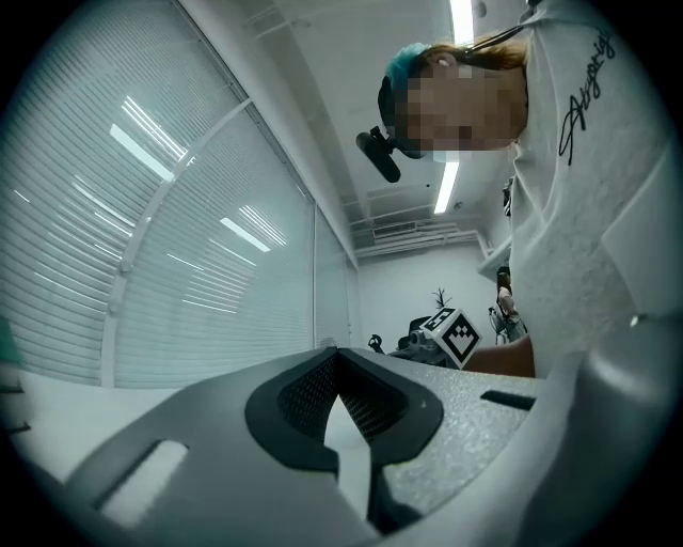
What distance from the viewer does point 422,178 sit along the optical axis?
2.598m

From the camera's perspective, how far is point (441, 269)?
11.035 feet

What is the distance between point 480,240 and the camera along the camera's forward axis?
295.2 centimetres

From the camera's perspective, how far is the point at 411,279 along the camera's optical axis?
350.2 centimetres

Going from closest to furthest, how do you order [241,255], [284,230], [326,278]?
[241,255] → [284,230] → [326,278]

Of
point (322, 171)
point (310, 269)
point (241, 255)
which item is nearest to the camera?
point (241, 255)

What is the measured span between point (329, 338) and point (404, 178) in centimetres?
288.5

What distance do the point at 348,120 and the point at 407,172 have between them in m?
1.375

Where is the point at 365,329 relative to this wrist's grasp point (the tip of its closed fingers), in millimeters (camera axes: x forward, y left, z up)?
(3217, -522, -1306)

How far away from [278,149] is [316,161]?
104.2cm

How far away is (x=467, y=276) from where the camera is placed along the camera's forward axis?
10.189 feet

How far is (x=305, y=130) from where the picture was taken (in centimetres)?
167.3

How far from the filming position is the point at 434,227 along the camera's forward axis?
336.5cm

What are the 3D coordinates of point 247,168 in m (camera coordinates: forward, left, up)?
(0.733, 0.523, 0.550)

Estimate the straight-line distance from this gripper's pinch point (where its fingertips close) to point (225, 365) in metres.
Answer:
0.642

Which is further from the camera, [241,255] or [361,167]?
[361,167]

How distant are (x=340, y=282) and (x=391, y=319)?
1.779 meters

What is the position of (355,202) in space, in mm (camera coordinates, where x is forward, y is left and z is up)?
(3092, -298, 1307)

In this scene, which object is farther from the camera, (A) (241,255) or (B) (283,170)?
(B) (283,170)

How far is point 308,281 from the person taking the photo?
1269mm

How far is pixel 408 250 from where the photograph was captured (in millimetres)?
3810

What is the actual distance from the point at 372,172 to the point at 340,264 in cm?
168.9

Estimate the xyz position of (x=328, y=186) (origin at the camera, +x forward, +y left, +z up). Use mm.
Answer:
(2341, 202, 1261)

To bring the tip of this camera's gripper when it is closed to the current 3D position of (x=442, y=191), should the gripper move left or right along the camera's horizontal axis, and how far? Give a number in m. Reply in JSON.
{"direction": "right", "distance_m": 1.561}

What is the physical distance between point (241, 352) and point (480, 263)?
453.0cm

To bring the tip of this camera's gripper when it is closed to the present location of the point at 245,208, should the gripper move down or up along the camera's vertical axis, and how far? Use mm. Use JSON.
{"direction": "up", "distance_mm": 349}

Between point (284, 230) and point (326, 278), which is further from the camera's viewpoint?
point (326, 278)
